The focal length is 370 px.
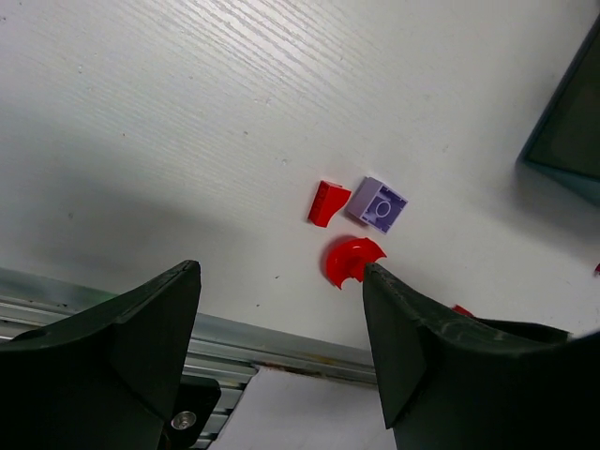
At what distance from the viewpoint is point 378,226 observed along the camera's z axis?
0.292 m

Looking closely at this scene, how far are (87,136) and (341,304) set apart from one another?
23.8 centimetres

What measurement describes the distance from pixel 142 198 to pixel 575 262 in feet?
1.638

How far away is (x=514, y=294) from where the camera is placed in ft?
1.408

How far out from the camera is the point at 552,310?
1.563 feet

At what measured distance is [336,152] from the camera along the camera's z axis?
0.897 ft

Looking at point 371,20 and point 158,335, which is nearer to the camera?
point 158,335

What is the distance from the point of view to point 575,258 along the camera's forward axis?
44.7 cm

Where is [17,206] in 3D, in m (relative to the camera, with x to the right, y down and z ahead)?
(-0.161, -0.013, 0.212)

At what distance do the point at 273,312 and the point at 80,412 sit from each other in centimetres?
24.5

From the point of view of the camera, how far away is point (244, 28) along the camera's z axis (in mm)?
219

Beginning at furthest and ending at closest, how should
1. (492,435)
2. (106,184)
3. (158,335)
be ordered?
1. (106,184)
2. (158,335)
3. (492,435)

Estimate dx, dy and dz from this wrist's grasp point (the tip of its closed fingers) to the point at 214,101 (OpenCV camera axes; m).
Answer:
(-0.044, -0.096, 0.080)

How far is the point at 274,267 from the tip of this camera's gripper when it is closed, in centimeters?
14.5

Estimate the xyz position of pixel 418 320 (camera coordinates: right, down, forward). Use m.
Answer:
(0.030, 0.022, 0.087)

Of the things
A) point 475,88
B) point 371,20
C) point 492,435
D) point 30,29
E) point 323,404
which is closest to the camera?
point 492,435

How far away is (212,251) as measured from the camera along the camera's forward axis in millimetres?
268

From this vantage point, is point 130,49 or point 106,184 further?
point 106,184

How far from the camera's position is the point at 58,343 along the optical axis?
2.60 inches

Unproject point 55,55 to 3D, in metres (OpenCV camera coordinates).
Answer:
(-0.125, -0.091, 0.192)

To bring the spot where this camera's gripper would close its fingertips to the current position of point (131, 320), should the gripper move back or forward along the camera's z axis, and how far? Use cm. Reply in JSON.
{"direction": "back", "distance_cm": 6.2}

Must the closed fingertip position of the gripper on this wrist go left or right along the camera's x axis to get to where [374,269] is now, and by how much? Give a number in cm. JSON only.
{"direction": "right", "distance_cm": 3.5}

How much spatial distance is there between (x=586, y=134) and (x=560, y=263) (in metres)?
0.203

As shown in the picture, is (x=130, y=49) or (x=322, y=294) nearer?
(x=130, y=49)

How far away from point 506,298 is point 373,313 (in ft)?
1.230

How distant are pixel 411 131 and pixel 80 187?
0.238 meters

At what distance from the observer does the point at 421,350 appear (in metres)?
0.080
